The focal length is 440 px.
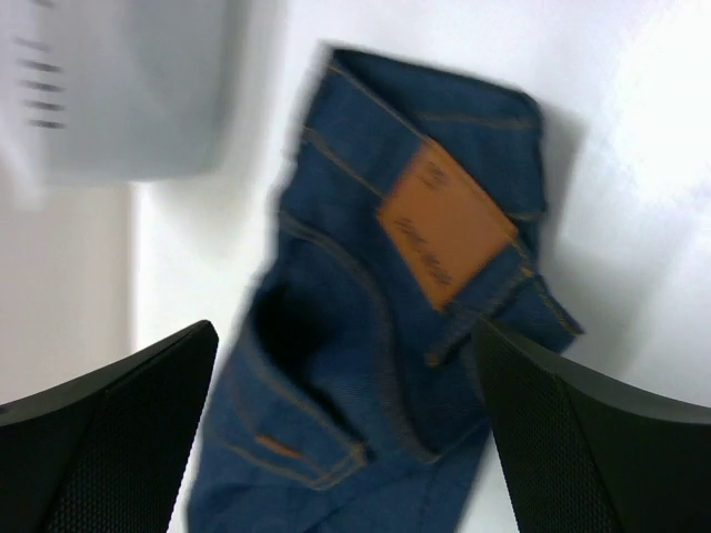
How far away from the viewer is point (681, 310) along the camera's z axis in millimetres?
159

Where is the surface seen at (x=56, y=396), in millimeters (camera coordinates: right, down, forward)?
(-58, 25, 84)

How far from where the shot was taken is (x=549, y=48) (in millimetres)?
179

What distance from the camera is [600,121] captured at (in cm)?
16.9

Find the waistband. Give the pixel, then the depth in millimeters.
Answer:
[444,222], 211 millimeters

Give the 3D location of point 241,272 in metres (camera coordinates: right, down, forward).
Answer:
(-0.106, 0.002, 0.400)

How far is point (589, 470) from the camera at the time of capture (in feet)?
0.236

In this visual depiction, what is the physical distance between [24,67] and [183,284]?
28.8 cm

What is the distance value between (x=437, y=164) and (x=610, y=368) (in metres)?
0.117

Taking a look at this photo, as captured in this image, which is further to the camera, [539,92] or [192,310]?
[192,310]

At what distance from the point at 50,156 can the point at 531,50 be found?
29.6 centimetres

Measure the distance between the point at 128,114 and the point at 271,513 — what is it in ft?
1.085

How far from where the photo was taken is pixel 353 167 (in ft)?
0.772

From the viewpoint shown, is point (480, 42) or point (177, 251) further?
point (177, 251)

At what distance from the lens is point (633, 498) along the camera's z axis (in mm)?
62

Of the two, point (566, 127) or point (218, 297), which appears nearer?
point (566, 127)

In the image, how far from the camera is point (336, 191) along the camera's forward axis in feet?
0.817

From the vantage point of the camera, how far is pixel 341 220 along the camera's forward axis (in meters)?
0.255
